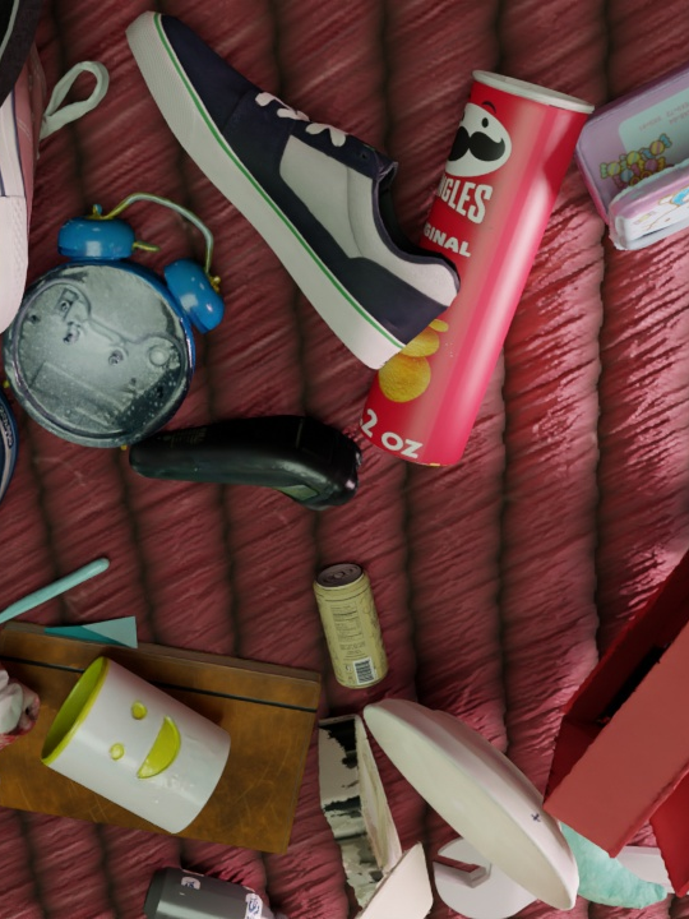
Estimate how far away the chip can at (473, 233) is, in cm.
68.8
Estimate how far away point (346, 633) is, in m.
0.785
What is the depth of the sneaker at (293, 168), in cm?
64.9
